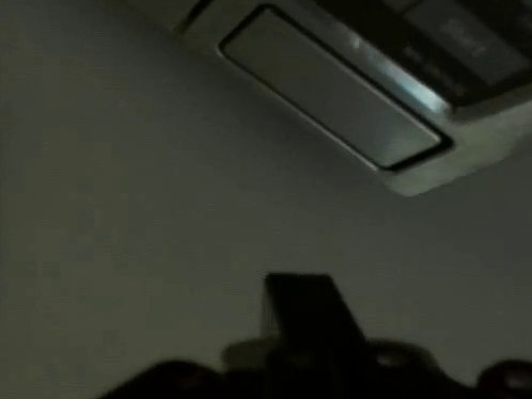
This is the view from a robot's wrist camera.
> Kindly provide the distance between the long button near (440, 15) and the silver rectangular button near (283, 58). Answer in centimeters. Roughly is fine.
As the crow flies, the long button near (440, 15) to the silver rectangular button near (283, 58) is 5 centimeters.
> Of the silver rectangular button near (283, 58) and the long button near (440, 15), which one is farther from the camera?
For the long button near (440, 15) versus the silver rectangular button near (283, 58), the deeper object is the silver rectangular button.
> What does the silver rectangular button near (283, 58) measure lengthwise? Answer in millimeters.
The actual length of the silver rectangular button near (283, 58) is close to 61 millimeters.
